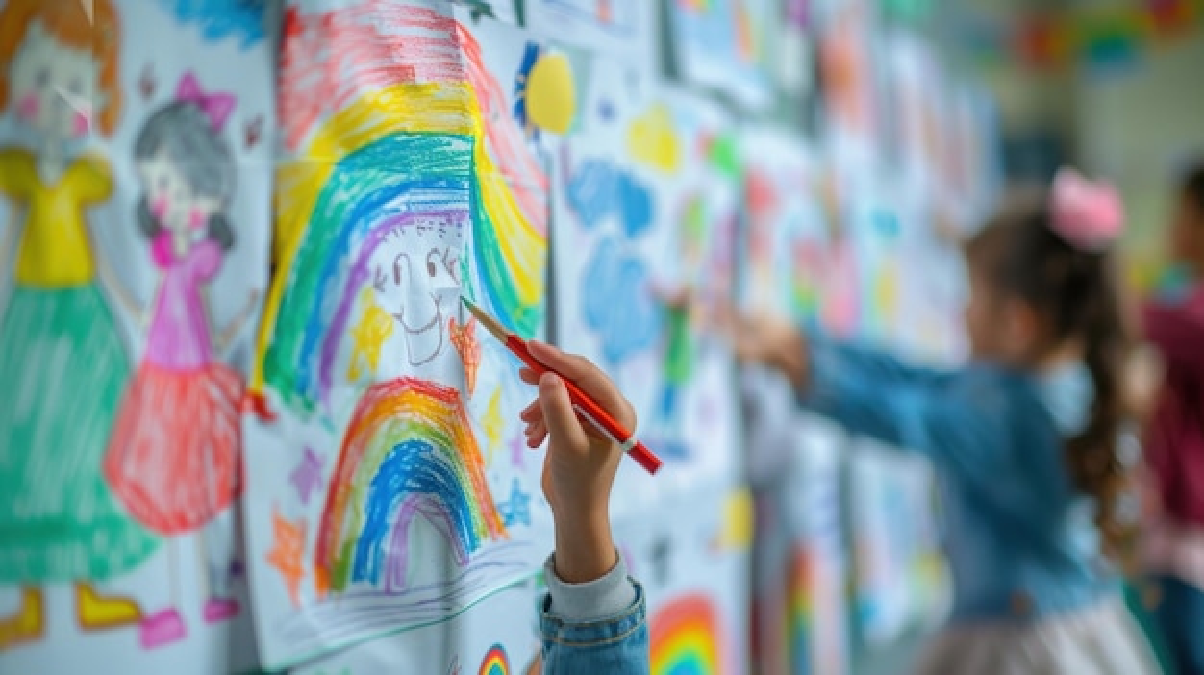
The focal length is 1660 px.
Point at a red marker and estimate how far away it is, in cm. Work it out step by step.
Location: (576, 395)
Edge pixels: (460, 299), (658, 468)
Size in the image = √((658 - 460)² + (468 - 299)²) = 260 px
True size ≈ 16.3 cm
Depth = focal length · true size / size in the image = 1660 · 16.3 / 260 = 104.1 cm
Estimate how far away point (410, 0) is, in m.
1.054
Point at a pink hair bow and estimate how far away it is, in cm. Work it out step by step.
Location: (1085, 212)
Edge pixels: (1056, 175), (1110, 243)
Size in the image = √((1110 - 1056)² + (243 - 175)²) = 87 px
True size ≈ 9.4 cm
Depth = focal length · true size / size in the image = 1660 · 9.4 / 87 = 179.4 cm
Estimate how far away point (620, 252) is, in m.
1.434
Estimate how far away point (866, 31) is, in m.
2.181
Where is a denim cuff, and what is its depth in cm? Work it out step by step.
Location: (595, 625)
Edge pixels: (543, 633), (645, 614)
Size in the image = √((645 - 543)² + (633 - 614)²) = 104 px
True size ≈ 6.6 cm
Depth = focal length · true size / size in the image = 1660 · 6.6 / 104 = 105.3 cm
